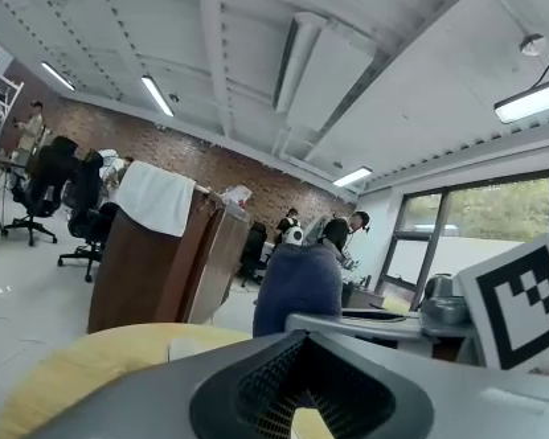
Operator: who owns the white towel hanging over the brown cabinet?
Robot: Can't tell who owns it from the photo.
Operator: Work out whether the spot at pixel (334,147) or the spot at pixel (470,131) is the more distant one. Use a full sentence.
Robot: When the spot at pixel (334,147) and the spot at pixel (470,131) are compared by camera distance, the farther is the spot at pixel (334,147).
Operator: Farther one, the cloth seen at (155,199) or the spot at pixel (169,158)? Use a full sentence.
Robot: From the camera's viewpoint, the farther of the cloth seen at (155,199) and the spot at pixel (169,158) is the spot at pixel (169,158).
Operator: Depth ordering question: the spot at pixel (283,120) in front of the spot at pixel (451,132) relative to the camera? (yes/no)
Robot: No.
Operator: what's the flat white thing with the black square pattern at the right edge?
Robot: a fiducial marker
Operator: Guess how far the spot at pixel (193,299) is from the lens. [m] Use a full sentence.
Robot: The distance from the camera to the spot at pixel (193,299) is 1.03m.
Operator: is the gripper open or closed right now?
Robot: I can't tell for sure, since the dark ribbed parts at the bottom meet at the top but spread apart lower down.
